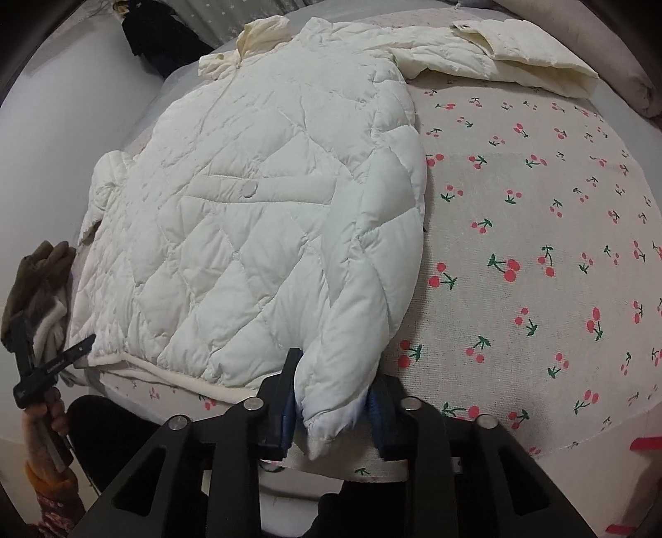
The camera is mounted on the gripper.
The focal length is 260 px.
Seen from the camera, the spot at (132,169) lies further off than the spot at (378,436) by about 216 mm.
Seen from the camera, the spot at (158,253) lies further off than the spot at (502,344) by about 81 mm.
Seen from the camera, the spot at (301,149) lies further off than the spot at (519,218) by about 50 mm.
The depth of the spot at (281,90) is 212 mm.
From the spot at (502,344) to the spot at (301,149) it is 174 mm.
